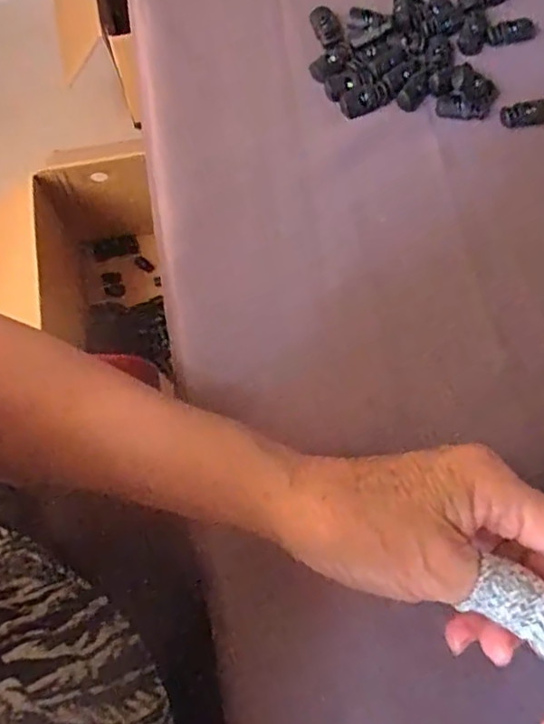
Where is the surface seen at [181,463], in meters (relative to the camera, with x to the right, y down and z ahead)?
(-0.038, 0.042, 0.267)

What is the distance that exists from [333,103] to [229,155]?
0.231 feet

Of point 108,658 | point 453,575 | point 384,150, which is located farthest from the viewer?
point 384,150

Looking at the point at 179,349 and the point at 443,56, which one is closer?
the point at 179,349

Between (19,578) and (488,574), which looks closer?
(488,574)

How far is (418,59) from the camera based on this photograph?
14.97 inches

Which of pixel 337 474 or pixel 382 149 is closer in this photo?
pixel 337 474

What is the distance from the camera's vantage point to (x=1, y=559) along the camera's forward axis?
0.33m

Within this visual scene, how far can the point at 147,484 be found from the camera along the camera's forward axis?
273 mm

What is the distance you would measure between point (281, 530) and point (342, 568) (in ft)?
0.09

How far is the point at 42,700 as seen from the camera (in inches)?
10.87

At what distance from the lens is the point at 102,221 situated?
0.85 metres

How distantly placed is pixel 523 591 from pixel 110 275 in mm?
762

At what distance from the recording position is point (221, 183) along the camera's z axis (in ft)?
1.22

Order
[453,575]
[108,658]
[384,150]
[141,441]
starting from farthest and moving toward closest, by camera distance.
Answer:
[384,150]
[108,658]
[141,441]
[453,575]

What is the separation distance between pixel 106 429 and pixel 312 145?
203 mm

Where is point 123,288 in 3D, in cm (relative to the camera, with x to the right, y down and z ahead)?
(-21.0, -10.4, 89.6)

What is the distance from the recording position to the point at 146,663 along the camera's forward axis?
335 millimetres

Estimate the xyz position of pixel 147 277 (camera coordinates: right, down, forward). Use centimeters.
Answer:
(-17.7, -12.1, 89.6)

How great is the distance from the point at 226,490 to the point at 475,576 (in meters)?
0.10

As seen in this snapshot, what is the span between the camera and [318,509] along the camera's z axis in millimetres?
242

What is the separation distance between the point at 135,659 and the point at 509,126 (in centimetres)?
36.4

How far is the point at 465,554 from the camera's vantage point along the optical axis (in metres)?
0.24
